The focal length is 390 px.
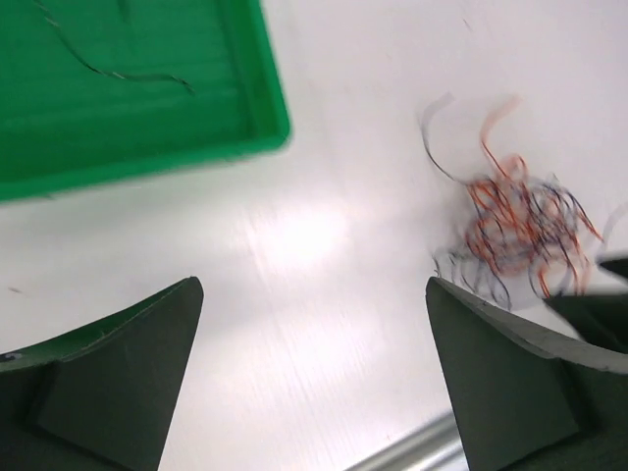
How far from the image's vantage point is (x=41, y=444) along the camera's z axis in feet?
0.221

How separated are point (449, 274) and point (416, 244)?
5.4cm

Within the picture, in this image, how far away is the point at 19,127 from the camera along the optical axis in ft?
1.043

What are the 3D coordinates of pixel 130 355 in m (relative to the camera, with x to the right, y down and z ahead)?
(-0.043, 0.028, 0.096)

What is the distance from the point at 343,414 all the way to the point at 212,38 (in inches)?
15.42

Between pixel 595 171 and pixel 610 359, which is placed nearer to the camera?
pixel 610 359

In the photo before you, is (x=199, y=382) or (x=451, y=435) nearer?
(x=199, y=382)

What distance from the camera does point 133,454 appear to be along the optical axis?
9.8 cm

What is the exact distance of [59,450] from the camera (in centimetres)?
7.2

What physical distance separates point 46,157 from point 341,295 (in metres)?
0.291

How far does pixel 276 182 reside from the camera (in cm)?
37.9

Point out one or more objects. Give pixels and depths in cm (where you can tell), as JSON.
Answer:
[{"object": "green tray", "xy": [246, 147], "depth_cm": 31.1}, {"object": "cables", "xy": [520, 221]}]

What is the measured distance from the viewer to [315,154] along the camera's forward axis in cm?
39.1

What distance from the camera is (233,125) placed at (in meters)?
0.365

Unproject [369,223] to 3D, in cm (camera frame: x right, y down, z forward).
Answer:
(6.9, -2.2, 40.5)

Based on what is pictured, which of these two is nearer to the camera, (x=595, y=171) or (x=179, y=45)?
(x=179, y=45)

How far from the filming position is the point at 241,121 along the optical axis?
36.7 centimetres

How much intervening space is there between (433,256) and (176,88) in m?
0.311
